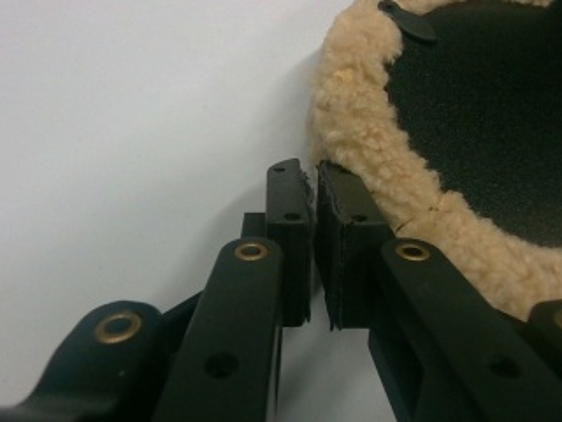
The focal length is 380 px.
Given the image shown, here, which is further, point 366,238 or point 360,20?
point 360,20

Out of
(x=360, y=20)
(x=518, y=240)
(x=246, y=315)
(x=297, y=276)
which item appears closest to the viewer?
(x=246, y=315)

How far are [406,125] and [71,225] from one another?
103 millimetres

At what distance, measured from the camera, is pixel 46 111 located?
0.404ft

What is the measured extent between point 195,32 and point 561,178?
13.7cm

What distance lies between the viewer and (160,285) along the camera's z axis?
0.328 feet

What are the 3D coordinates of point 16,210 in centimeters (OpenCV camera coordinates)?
(-7.4, 0.0, 10.7)

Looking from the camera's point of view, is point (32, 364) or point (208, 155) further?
point (208, 155)

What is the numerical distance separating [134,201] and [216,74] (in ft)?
0.183

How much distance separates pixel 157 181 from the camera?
114 millimetres

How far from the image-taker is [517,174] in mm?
118

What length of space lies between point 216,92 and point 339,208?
7.1 centimetres

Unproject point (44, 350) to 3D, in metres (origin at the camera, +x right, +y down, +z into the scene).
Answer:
(-0.057, 0.034, 0.091)

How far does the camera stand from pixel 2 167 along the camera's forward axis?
112mm

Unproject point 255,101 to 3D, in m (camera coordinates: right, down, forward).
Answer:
(-0.009, -0.038, 0.131)

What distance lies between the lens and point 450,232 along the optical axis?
10.2 cm

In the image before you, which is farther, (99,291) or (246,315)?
(99,291)

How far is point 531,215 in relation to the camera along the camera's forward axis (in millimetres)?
112

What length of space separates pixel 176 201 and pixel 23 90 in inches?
2.67

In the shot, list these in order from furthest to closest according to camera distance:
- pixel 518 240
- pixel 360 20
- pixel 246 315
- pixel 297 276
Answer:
pixel 360 20
pixel 518 240
pixel 297 276
pixel 246 315

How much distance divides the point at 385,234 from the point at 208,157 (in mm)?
63

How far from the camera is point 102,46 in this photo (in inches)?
5.43

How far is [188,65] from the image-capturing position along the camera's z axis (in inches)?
5.37
